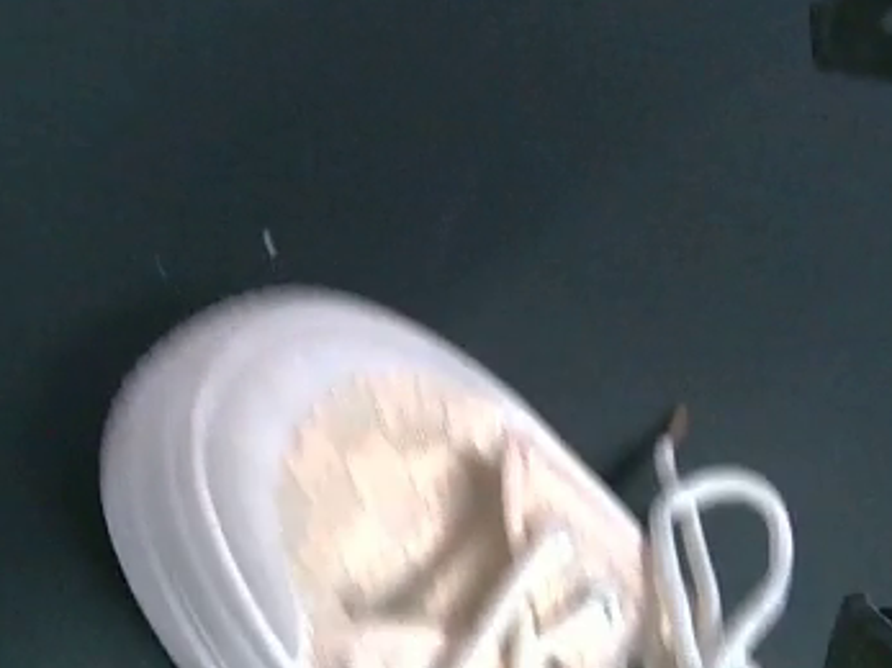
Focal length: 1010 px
Question: How far would my fingertips travel in a straight line to get to the shoe (mm)? A rough figure will do.
Answer: Approximately 123 mm

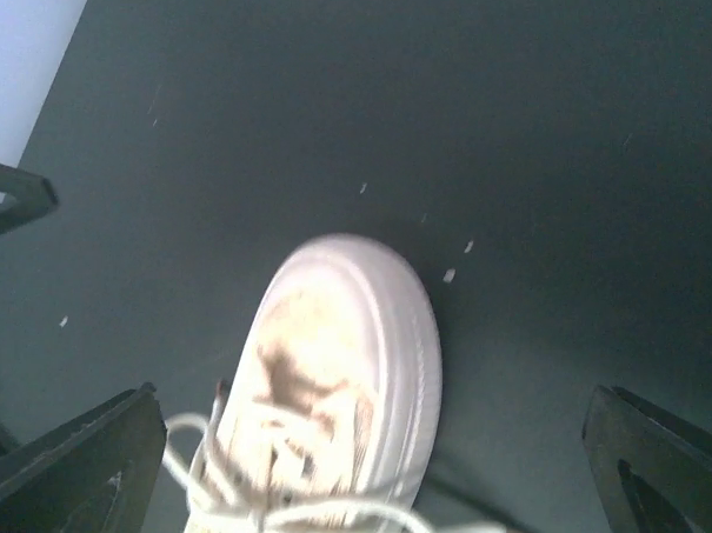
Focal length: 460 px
Question: How far would my fingertips travel in a straight line to get to the shoe (mm)? A rough figure will do.
Answer: Approximately 108 mm

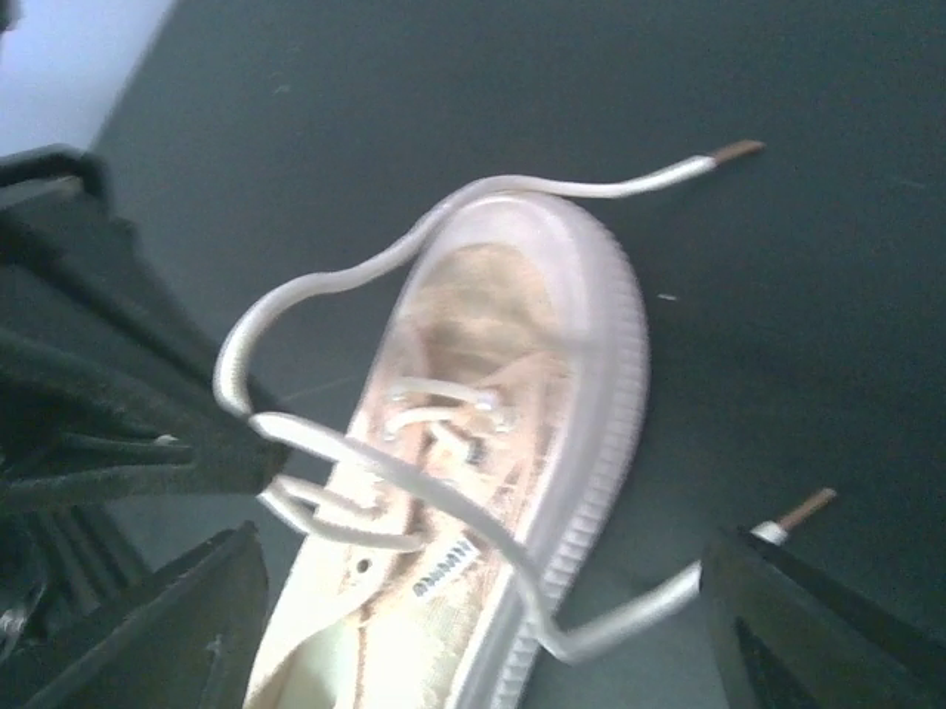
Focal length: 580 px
Question: How far would my fingertips travel in a straight line to get to the sneaker (mm)? A rough figure will do.
Answer: Approximately 93 mm

